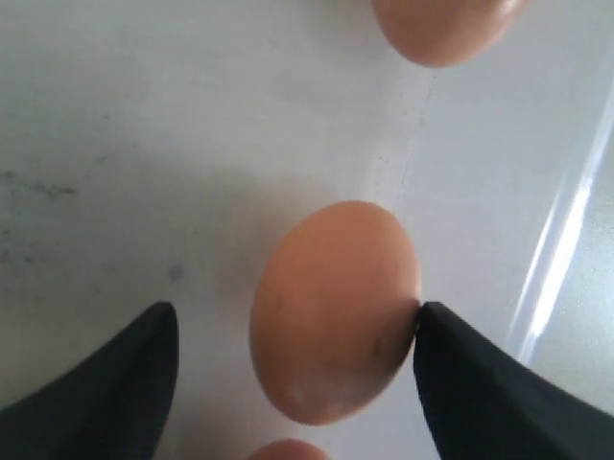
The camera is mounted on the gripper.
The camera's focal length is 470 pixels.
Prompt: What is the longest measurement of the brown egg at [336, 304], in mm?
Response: ~55 mm

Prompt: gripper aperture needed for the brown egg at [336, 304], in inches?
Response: ~1.5 in

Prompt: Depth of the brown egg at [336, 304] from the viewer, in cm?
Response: ~10.6 cm

